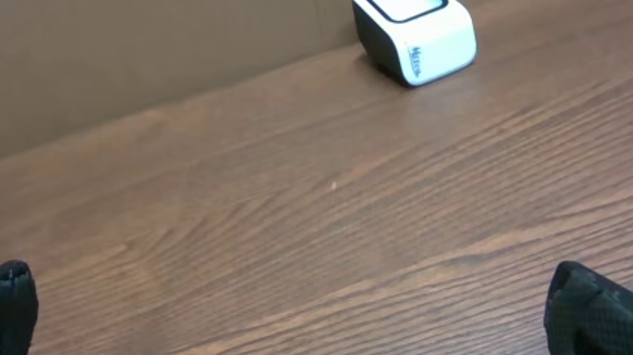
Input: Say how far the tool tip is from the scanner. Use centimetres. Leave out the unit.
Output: 43.1
